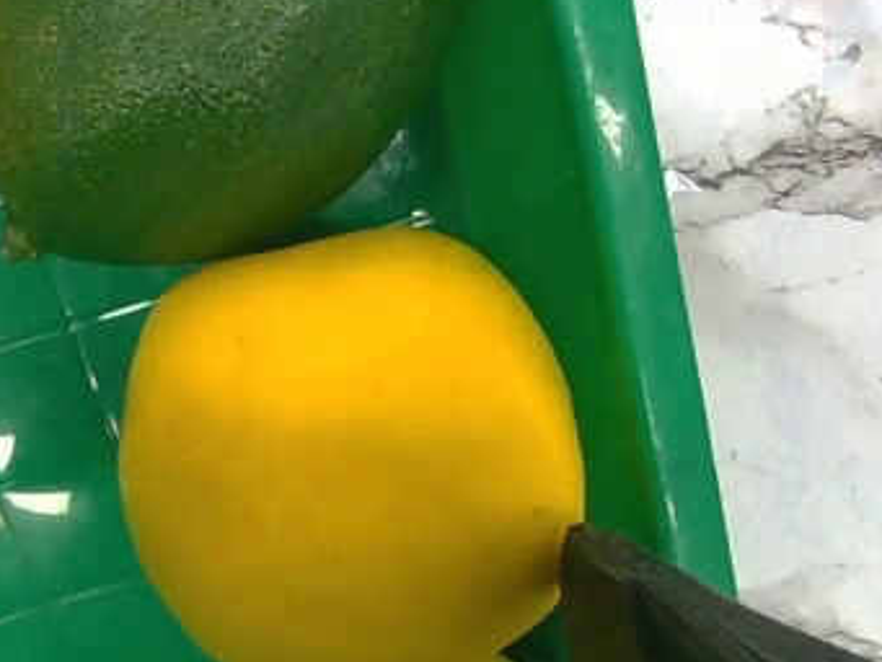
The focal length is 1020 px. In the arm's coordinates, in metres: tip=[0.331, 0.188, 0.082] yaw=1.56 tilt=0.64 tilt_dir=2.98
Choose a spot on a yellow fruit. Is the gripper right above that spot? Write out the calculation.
Yellow fruit: at (353, 451)
Where the gripper would land: (273, 559)
Error right in the picture: about 0.011 m
Error up in the picture: about 0.017 m
Picture right, in the arm's axes = (cos(yaw), sin(yaw)) = (cos(1.56), sin(1.56)) = (0.011, 1.000)
Picture up, in the arm's axes = (-sin(yaw), cos(yaw)) = (-1.000, 0.011)
Move = error right * picture right + error up * picture up = 0.011 * (0.011, 1.000) + 0.017 * (-1.000, 0.011) = (-0.017, 0.011) m
Goal = tip + move = (0.331, 0.188) + (-0.017, 0.011) = (0.314, 0.199) m
Distance to move = sqrt((-0.017)^2 + 0.011^2) = 0.02025 m
Lined up (within 0.02 m)? 0.02025 >= 0.02, so no
